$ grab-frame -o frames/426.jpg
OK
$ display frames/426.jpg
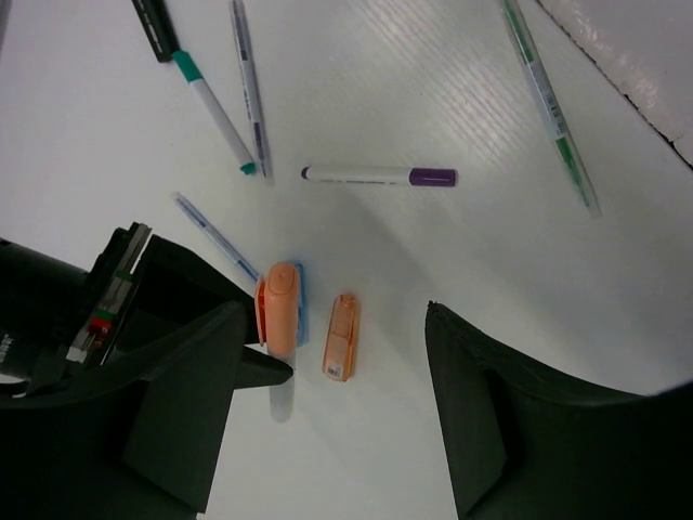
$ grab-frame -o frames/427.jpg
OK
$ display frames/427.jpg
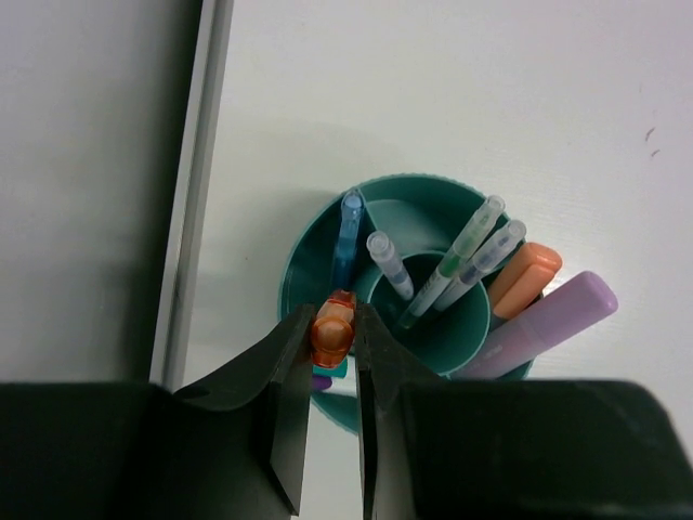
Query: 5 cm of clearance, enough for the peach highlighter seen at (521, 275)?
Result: yep
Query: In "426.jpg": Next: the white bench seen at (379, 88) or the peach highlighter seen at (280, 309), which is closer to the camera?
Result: the peach highlighter
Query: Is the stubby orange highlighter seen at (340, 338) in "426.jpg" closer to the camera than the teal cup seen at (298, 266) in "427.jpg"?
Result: nope
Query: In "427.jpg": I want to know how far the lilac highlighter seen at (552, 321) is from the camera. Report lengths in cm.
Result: 21.4 cm
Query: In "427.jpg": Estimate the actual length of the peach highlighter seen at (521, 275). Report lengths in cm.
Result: 4.8 cm
